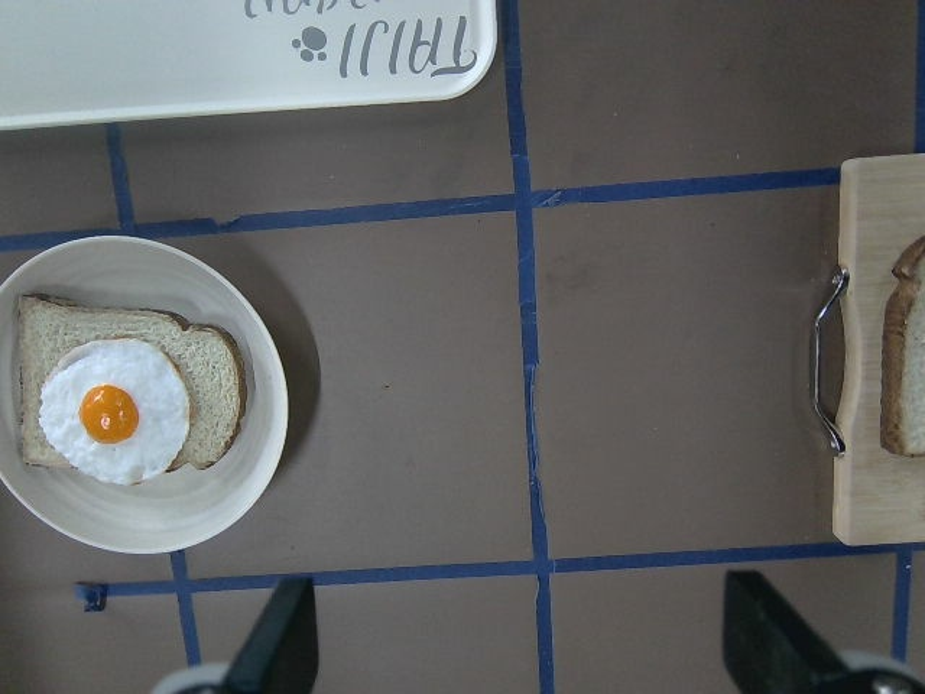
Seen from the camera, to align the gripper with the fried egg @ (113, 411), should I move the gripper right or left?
left
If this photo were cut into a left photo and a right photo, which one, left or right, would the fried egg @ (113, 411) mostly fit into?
left
